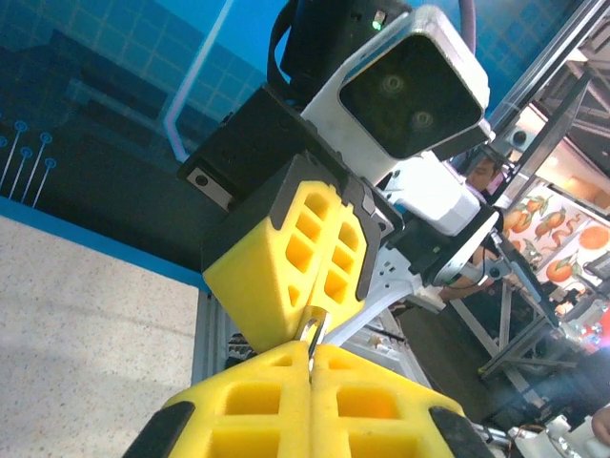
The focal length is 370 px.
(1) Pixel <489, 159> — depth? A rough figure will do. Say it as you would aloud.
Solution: sixty-one centimetres
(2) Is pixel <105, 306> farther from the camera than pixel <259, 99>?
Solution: yes
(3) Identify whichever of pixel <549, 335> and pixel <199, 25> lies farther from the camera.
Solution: pixel <549, 335>
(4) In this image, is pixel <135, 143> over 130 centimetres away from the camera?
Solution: no
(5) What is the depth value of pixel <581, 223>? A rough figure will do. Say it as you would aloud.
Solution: three hundred fifty-nine centimetres
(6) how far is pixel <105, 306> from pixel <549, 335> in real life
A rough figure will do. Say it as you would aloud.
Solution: three hundred forty-four centimetres
